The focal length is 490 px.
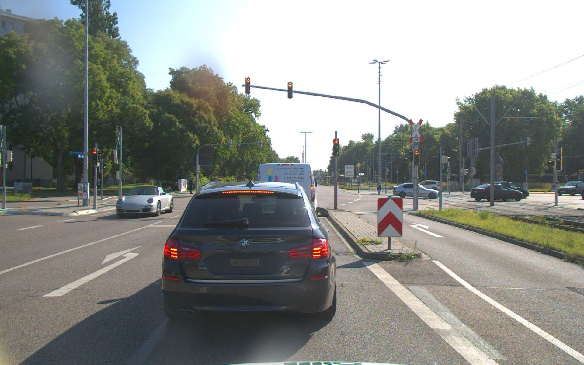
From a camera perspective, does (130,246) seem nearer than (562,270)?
No

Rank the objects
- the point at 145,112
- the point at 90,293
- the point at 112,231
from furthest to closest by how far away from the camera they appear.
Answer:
the point at 145,112, the point at 112,231, the point at 90,293

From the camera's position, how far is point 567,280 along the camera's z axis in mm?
8031

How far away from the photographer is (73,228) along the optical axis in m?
16.4

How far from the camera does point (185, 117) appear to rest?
58550 millimetres

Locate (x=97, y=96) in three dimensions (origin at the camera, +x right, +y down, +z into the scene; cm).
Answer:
(-1933, -765, 4768)

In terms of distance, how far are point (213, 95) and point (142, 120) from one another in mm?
12588

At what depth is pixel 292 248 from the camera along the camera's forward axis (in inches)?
180

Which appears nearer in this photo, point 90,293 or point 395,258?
point 90,293

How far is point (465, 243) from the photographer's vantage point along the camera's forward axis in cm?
1220

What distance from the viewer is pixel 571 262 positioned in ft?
32.1

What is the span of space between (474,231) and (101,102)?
40.6 metres

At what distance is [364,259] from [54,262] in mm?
5932

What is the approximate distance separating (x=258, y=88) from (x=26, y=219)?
12.9 m

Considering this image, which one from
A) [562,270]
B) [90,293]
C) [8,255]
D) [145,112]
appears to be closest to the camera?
[90,293]

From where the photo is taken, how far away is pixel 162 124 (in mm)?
55527

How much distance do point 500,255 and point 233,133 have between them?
190 ft

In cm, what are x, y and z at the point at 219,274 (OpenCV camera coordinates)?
(-70, 83, 448)

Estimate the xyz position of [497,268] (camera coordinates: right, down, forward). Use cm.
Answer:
(358, 152, 878)

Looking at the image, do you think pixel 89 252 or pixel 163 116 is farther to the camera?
pixel 163 116

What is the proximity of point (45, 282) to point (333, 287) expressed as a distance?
5.11 m

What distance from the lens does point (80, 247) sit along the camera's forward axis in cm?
1142

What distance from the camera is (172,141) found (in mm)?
54813
